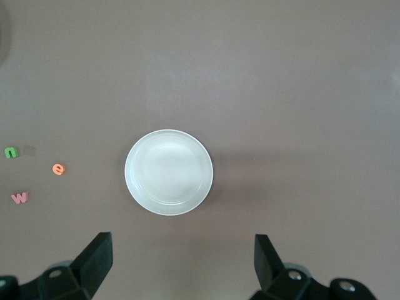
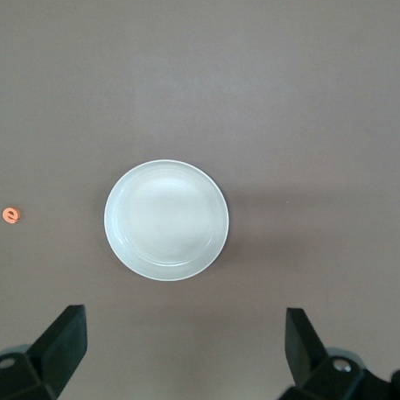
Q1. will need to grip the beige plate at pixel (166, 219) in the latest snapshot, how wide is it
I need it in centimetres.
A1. Around 19.8 cm

